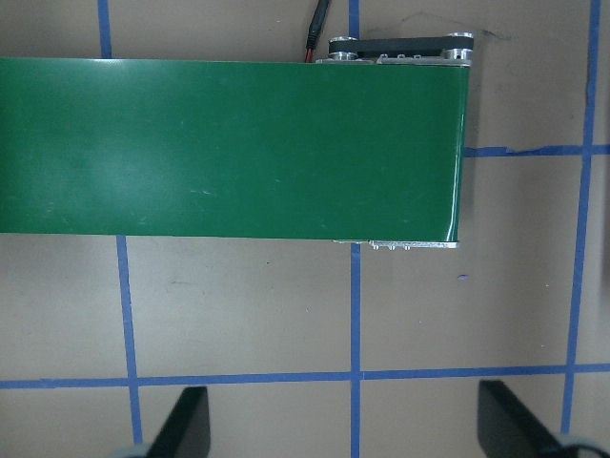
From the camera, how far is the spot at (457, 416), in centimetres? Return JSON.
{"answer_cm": 49.8}
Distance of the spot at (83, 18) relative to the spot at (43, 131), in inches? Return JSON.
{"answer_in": 5.0}
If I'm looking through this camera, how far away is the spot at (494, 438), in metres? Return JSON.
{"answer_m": 0.132}
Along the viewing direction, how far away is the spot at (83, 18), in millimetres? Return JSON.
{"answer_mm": 427}
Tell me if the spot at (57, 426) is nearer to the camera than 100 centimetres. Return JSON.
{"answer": true}
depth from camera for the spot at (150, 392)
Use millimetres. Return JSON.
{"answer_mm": 490}
